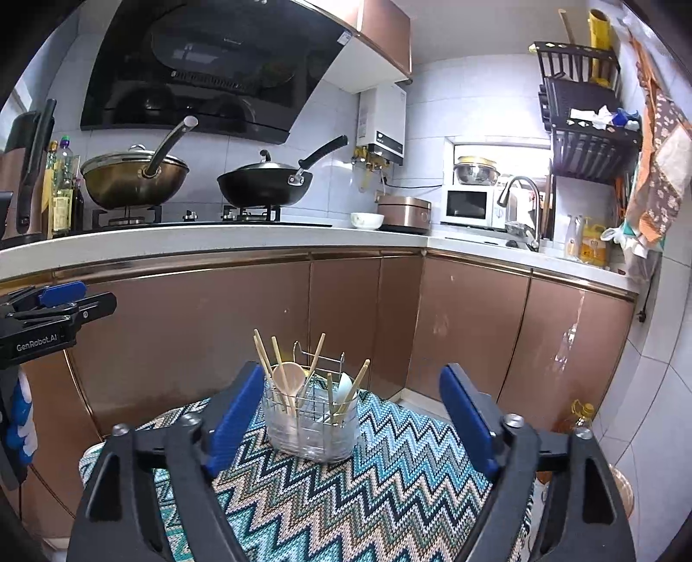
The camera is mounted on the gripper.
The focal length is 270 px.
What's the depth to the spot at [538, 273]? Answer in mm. 775
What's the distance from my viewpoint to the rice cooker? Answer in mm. 1403
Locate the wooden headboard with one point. not in the image
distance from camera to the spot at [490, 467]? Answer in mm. 60
